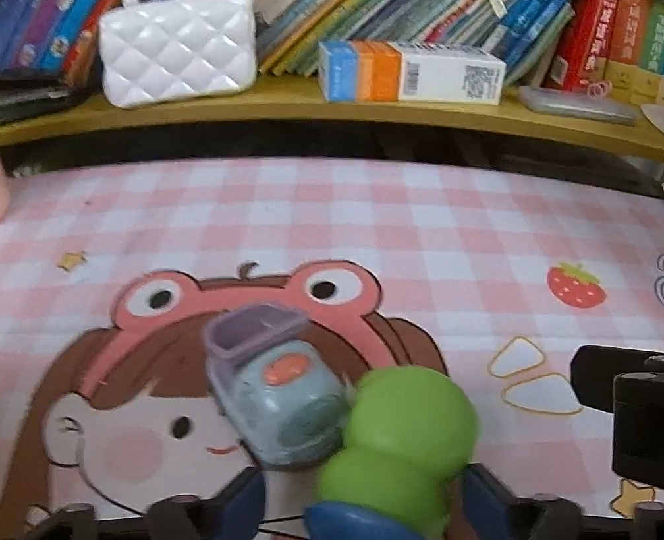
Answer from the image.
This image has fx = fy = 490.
> I'd like the distance from the camera to the surface at 231,305. (Unit: cm) Round it.
24
> I'd like the distance from the camera to the surface at 429,370. (Unit: cm) Round it.
16
> I'd like the distance from the camera to the surface at 131,278. (Unit: cm) Round it.
26
> I'd like the distance from the camera to the surface at 434,93. (Unit: cm) Round it.
37
